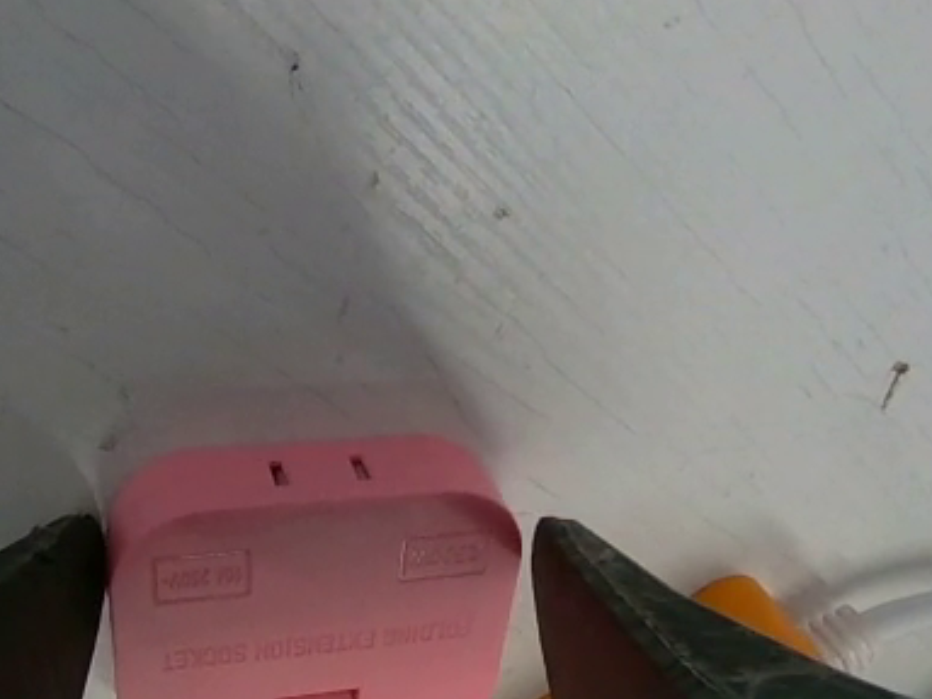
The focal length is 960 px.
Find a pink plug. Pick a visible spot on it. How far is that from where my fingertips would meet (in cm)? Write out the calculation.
Where the fingertips would meet: at (313, 538), depth ~ 14.9 cm
Pink plug: at (309, 593), depth ~ 14.3 cm
Ahead = object depth - fingertip depth = 14.3 - 14.9 = -0.6 cm
Right of the fingertips ~ 0.0 cm
Down from the fingertips ~ 0.7 cm
Distance = sqrt(ahead**2 + right**2 + down**2) = sqrt((-0.6)**2 + 0.0**2 + 0.7**2) = 0.9 cm
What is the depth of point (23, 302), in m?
0.13
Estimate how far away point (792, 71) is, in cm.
14.0
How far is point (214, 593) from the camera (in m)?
0.14
